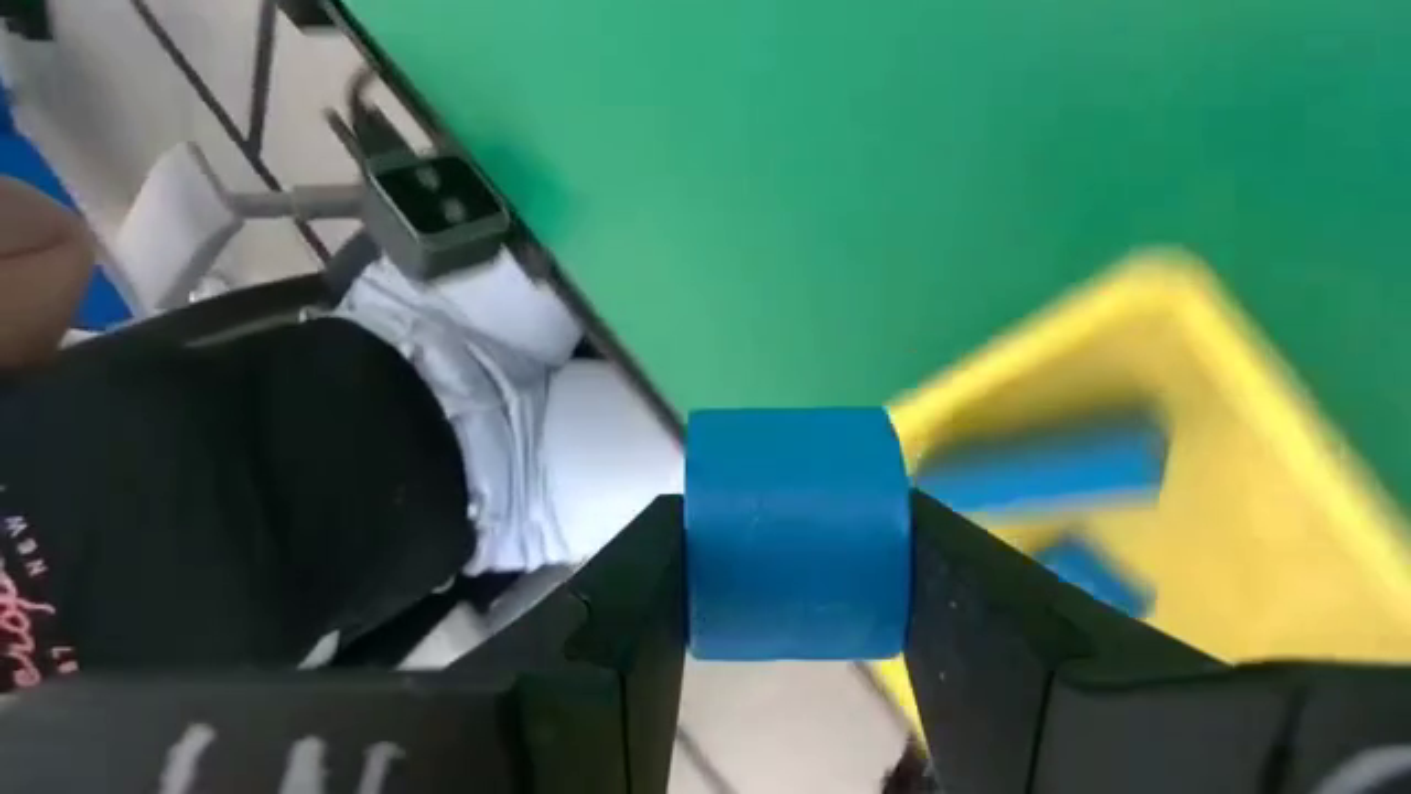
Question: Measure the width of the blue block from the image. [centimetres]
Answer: 2.8 cm

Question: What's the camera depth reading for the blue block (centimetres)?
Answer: 9.2 cm

